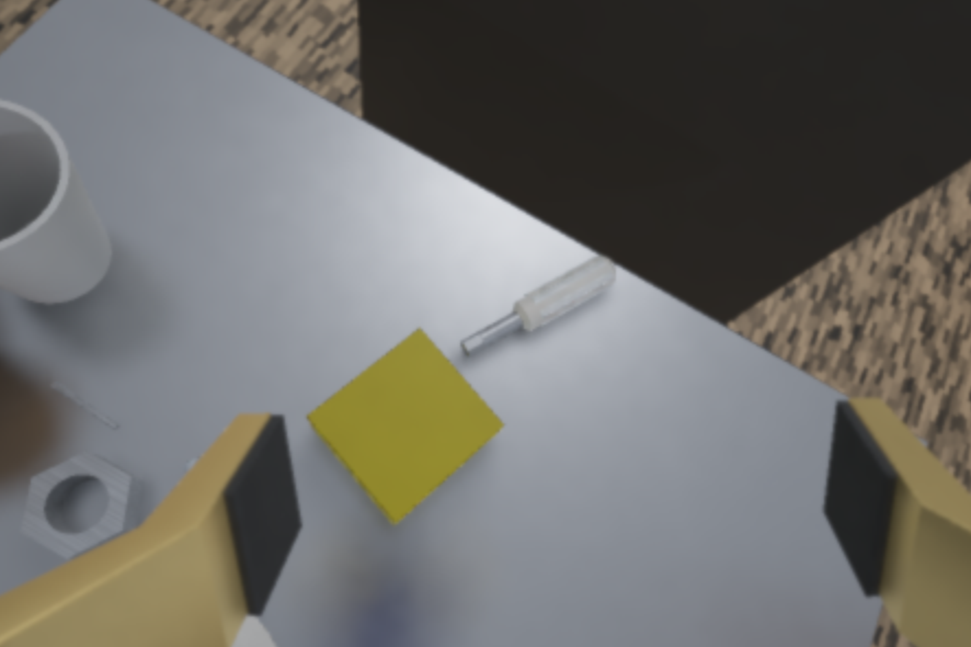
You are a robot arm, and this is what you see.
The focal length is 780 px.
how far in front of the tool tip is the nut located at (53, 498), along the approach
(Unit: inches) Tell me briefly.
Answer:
7.7 inches more.
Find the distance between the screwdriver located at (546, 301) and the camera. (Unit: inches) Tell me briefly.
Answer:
16.4 inches.
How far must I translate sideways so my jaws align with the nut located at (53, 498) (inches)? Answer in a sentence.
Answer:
It comes to 8.7 inches to the left.
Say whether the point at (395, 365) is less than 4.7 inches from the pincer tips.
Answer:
No.
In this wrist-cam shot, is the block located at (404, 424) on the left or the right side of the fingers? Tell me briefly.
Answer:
Left, judging by the image.
